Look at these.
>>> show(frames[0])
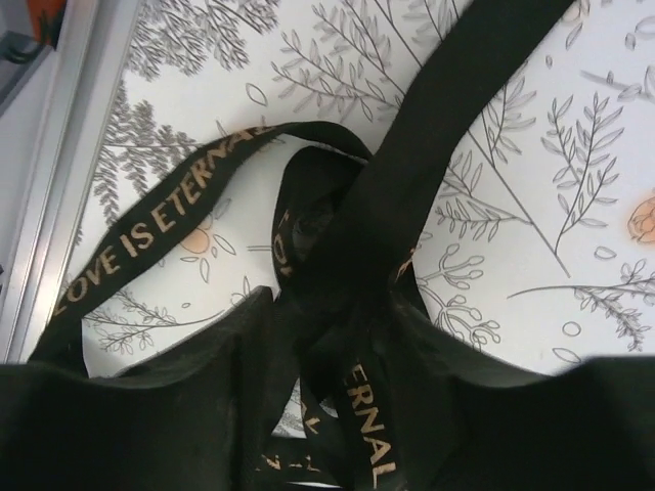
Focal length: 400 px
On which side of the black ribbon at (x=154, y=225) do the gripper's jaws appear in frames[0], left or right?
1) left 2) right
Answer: 2) right
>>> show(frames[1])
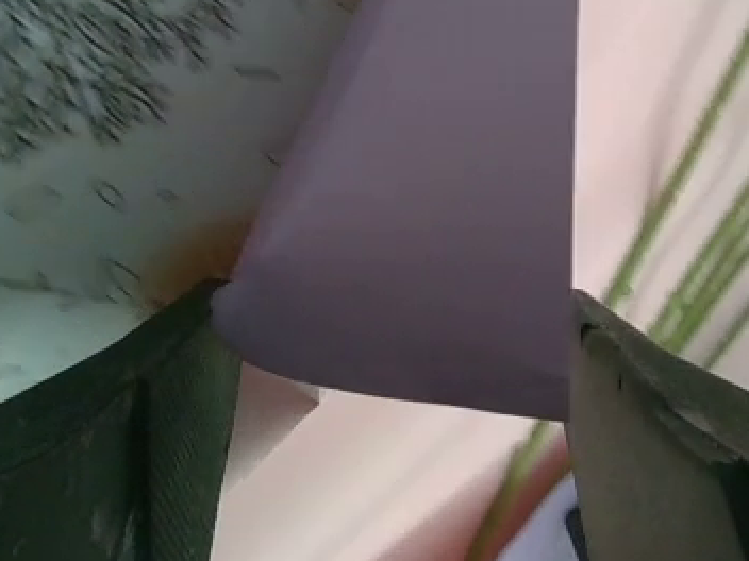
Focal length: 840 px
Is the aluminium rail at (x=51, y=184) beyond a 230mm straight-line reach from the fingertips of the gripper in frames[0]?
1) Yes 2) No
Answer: 2) No
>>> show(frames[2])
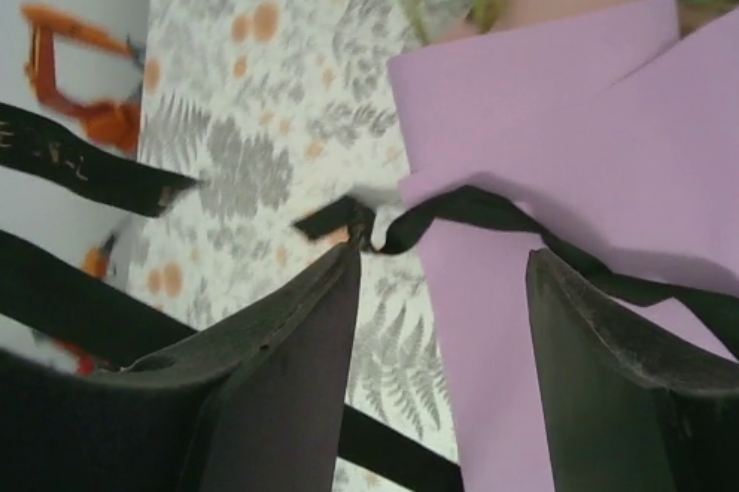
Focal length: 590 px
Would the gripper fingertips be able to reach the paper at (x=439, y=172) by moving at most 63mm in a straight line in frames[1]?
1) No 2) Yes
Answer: 2) Yes
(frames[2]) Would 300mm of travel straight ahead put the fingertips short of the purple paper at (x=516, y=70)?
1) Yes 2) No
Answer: 2) No
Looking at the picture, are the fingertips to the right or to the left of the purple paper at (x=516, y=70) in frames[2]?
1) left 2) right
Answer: 1) left
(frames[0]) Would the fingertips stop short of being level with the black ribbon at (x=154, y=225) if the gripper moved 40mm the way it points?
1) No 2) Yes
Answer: 1) No
